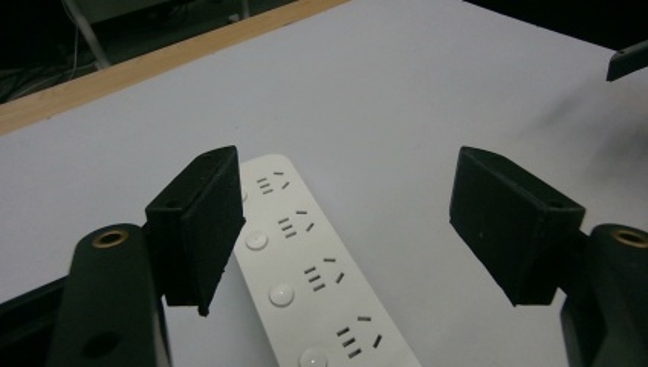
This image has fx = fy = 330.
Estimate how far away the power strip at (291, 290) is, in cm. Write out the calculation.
Physical span ≈ 6.6 cm
Edge pixels: (258, 311), (348, 254)
Span in the image = √((348 − 258)² + (311 − 254)²) = 107 px
Depth = focal length × physical span ÷ span in the image = 330 × 6.6 ÷ 107 = 20.4 cm
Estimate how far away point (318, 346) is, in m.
0.181
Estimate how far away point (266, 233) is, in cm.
22.7
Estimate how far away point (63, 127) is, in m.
0.345
